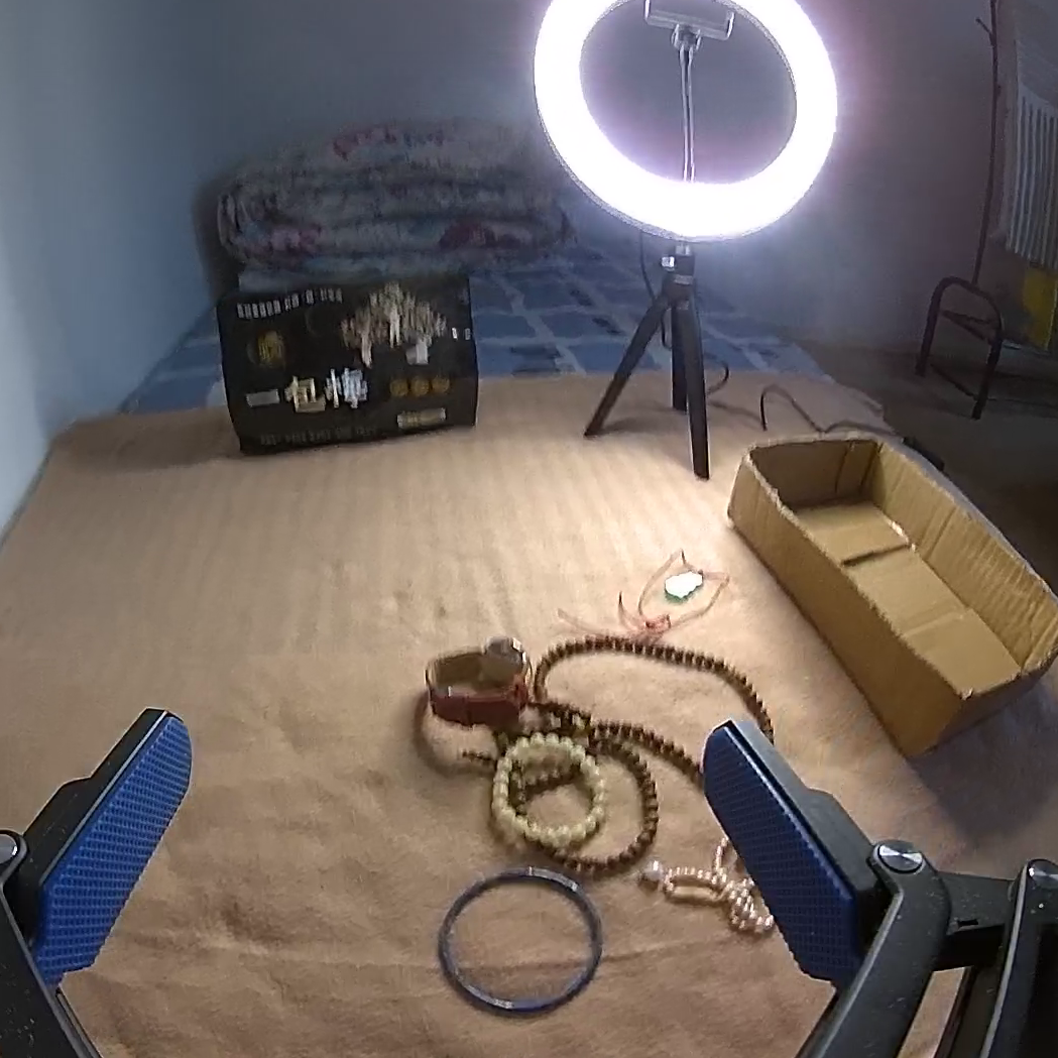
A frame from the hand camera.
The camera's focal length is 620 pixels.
> Would a negative result for the width of the brown leather watch minus the width of the black printed box at (334, 363) indicate a calculation mistake?
No.
> For the sentence 'the brown leather watch is ___ than the black printed box at (334, 363)', which word would give a wrong statement, bigger or smaller?
Bigger.
